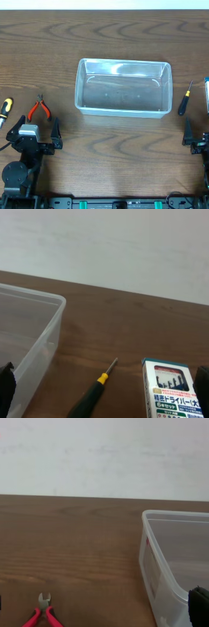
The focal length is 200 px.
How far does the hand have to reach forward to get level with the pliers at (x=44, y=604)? 12.9 cm
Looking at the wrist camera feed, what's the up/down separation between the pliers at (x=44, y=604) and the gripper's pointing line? down 14.8 cm
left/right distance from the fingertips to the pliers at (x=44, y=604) left 7.2 cm
